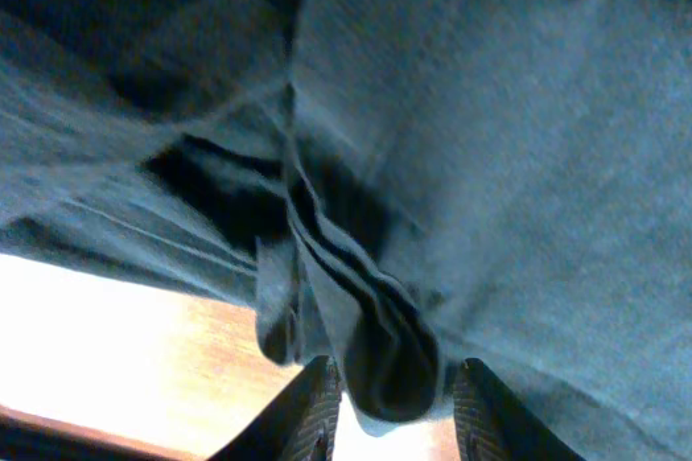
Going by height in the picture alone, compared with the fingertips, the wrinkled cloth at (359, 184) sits higher.
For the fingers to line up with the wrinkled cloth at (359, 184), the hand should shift 10 millimeters left.
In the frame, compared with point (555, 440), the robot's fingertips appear higher.
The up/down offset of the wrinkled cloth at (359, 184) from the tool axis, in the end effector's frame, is 30 millimeters up.
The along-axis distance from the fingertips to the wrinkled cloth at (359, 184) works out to 43 millimeters.
